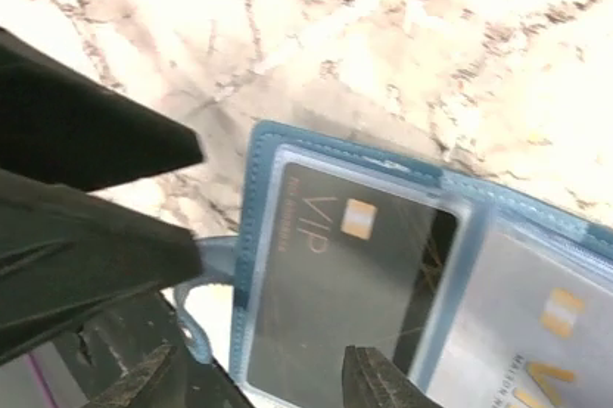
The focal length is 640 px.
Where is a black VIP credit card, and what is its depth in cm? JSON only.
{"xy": [361, 242], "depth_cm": 19.0}
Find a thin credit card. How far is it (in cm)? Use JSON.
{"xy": [565, 355], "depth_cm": 15.7}
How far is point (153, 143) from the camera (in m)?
0.225
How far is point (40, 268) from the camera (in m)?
0.168
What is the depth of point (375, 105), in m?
0.202
